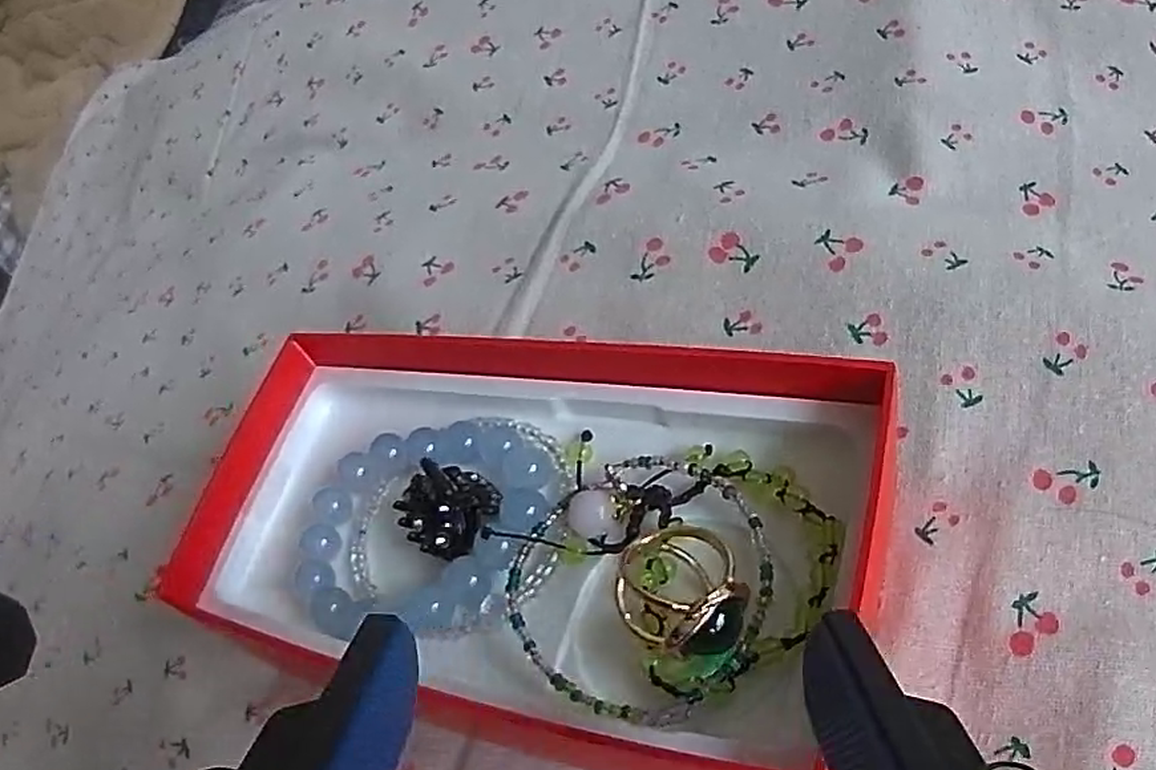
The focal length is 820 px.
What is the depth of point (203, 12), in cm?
71.8
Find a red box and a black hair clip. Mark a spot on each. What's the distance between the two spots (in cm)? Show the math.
Red box: at (221, 509), depth ≈ 21.4 cm
Black hair clip: at (451, 509), depth ≈ 19.3 cm
Difference in the image plane ≈ 7.3 cm
Depth difference = 21.4 - 19.3 = 2.1 cm
Straight-line distance = √(difference in the image plane² + depth difference²) = √(7.3² + 2.1²) = 7.6 cm
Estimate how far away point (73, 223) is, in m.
0.559
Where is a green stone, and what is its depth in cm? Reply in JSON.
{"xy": [715, 628], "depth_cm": 16.2}
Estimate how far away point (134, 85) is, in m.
0.593
